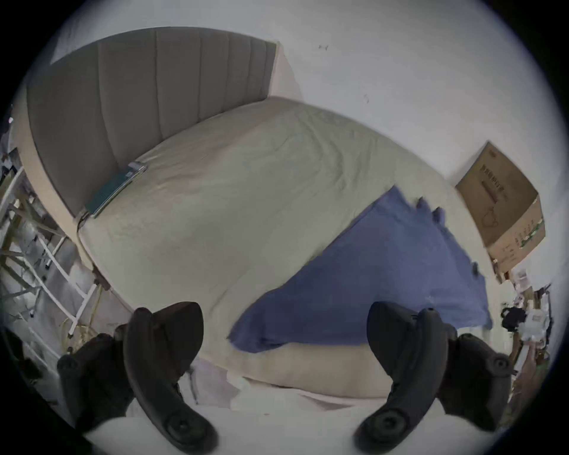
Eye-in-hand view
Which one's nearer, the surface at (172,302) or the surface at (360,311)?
surface at (172,302)
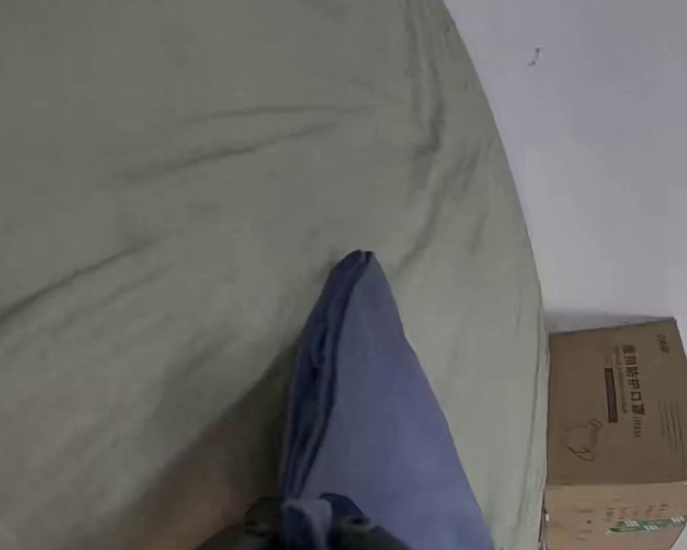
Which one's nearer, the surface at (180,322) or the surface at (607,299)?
surface at (180,322)
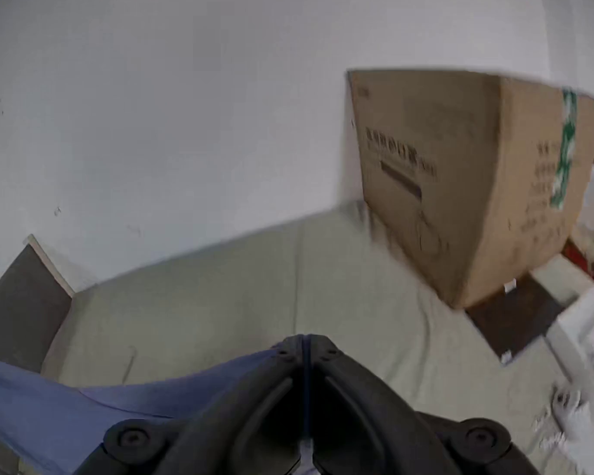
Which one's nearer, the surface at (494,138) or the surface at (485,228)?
surface at (494,138)
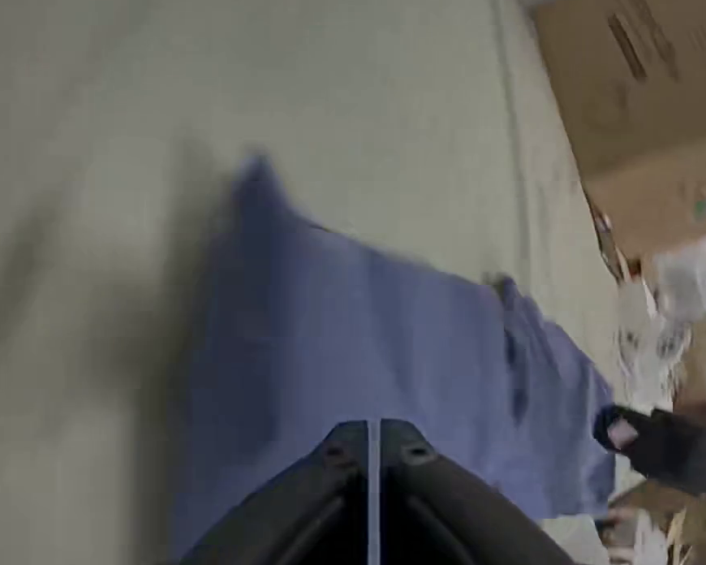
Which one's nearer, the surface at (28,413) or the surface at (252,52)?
surface at (28,413)
